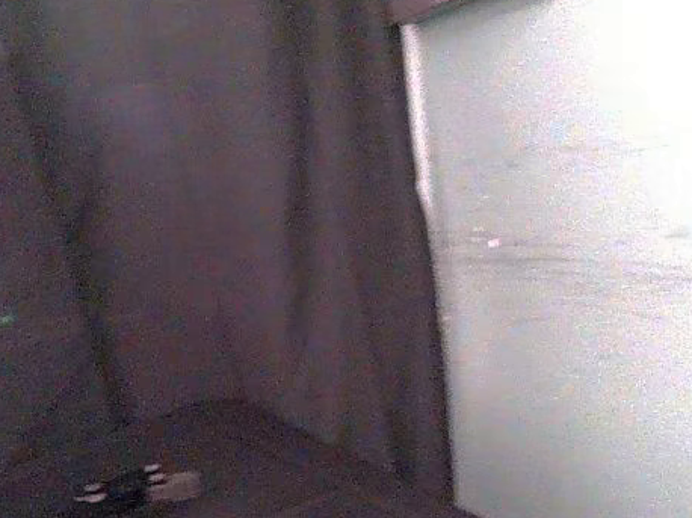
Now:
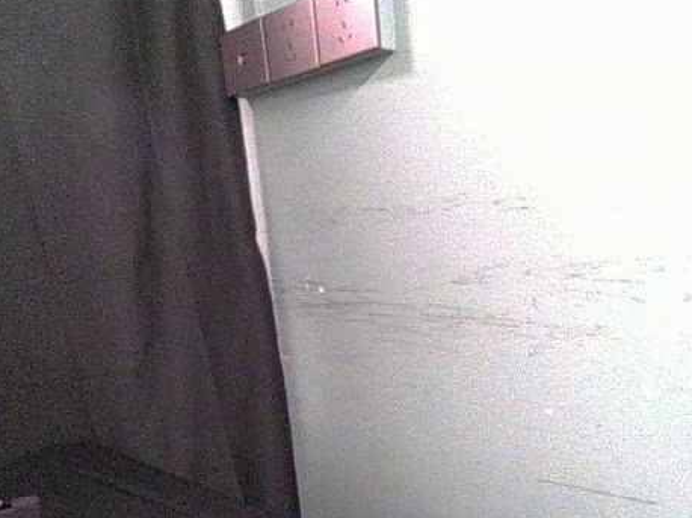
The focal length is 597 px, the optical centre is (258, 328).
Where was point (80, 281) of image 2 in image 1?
[231, 233]
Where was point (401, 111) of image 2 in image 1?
[610, 24]
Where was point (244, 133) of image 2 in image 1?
[407, 66]
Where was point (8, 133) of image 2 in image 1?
[161, 80]
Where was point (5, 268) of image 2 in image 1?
[158, 220]
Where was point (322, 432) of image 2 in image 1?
[484, 400]
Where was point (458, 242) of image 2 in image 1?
[678, 186]
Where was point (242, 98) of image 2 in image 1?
[407, 26]
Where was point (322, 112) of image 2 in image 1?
[505, 34]
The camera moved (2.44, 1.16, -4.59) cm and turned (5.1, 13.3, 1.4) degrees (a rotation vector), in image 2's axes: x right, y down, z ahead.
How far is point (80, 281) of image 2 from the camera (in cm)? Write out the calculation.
Match in image 1: (231, 233)
Lens distortion: small
Without the rotation = (231, 233) rotated by (-5.1, -13.3, -1.4) degrees = (87, 287)
Disparity in x = 87 - 80 = 7 px, too small to triangulate
Estimated depth: about 86.3 cm
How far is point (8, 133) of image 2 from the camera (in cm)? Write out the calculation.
Match in image 1: (161, 80)
Lens distortion: small
Without the rotation = (161, 80) rotated by (-5.1, -13.3, -1.4) degrees = (10, 130)
Disparity in y = 130 - 133 = -3 px, too small to triangulate
Estimated depth: about 78.2 cm
